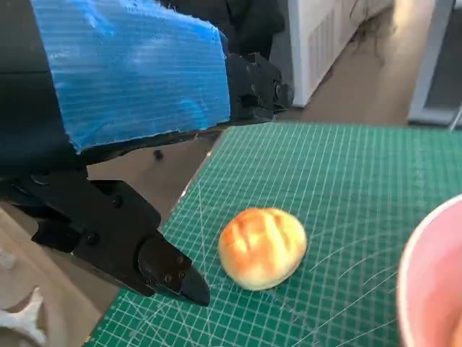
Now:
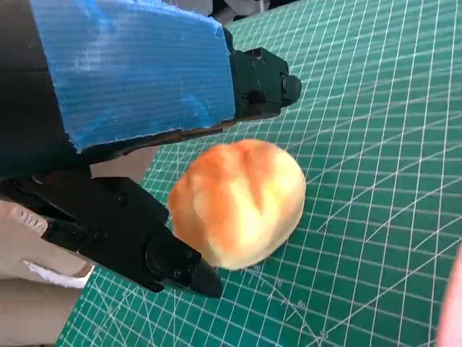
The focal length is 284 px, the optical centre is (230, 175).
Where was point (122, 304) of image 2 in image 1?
[157, 313]
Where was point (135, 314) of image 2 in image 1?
[171, 320]
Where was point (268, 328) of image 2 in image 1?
[281, 327]
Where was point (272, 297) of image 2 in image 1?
[283, 308]
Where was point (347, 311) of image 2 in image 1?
[330, 316]
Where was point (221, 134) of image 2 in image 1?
[238, 200]
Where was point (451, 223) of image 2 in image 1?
[381, 272]
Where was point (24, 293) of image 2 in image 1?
out of view
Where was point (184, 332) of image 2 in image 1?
[218, 331]
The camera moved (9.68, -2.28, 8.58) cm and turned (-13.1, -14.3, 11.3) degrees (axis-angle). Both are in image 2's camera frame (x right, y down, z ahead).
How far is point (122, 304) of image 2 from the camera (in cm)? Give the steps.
In image 1: (157, 313)
Lens distortion: small
With the camera's turn undone = (157, 313) rotated by (13.1, 14.3, -11.3) degrees = (251, 241)
Disparity in x = 251 - 122 = 129 px
Pixels from centre = 251 - 230 = 21 px
Depth = (focal length * move right - pixels from centre * move ahead) / disparity = (284 * 9.68 - 21 * 8.58) / 129 = (2749.12 - 180.18) / 129 = 2568.94 / 129 = 19.9 cm
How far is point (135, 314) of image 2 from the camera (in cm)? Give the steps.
In image 1: (171, 320)
Lens distortion: small
With the camera's turn undone = (171, 320) rotated by (13.1, 14.3, -11.3) degrees = (265, 246)
Disparity in x = 265 - 135 = 130 px
Pixels from centre = 265 - 230 = 35 px
Depth = (focal length * move right - pixels from centre * move ahead) / disparity = (284 * 9.68 - 35 * 8.58) / 130 = (2749.12 - 300.3) / 130 = 2448.82 / 130 = 18.8 cm
